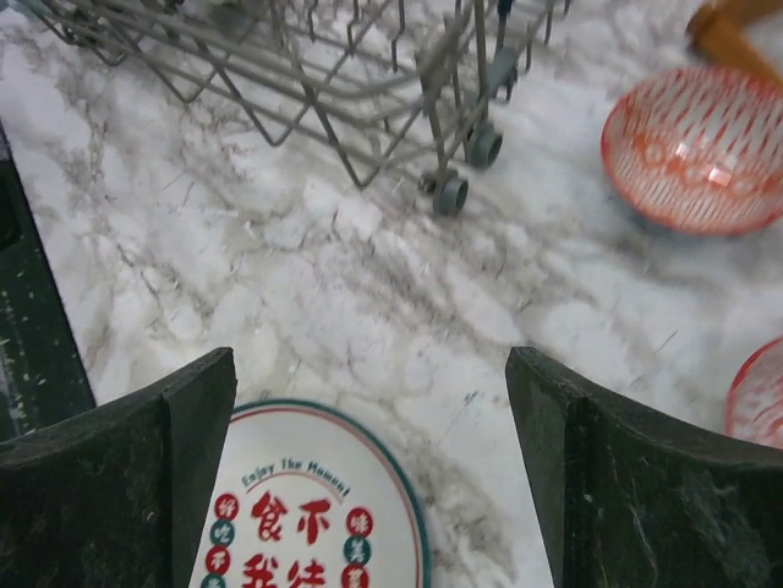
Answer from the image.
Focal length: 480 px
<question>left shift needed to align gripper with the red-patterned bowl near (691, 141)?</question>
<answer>nope</answer>
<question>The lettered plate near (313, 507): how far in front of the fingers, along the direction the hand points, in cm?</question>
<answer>1.5 centimetres</answer>
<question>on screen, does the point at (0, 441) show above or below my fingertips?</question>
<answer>below</answer>
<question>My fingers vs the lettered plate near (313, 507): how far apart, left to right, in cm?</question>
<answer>4.6 centimetres to the left</answer>
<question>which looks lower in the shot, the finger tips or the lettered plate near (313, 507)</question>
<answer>the lettered plate near (313, 507)</answer>
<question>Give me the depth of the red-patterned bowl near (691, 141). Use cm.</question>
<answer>33.3 centimetres</answer>
